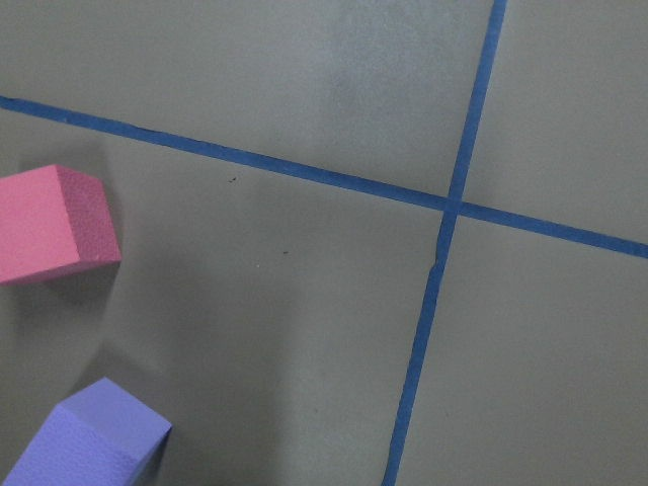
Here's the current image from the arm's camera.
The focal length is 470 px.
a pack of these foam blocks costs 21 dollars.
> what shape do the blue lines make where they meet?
they make a cross shape.
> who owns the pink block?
can't tell from the photo
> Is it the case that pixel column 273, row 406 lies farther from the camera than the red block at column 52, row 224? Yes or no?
yes
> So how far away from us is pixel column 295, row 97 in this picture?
I'd estimate 33.5 centimeters.
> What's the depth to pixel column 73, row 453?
27.1 centimeters.
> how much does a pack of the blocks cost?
21 dollars
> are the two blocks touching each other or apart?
they're apart
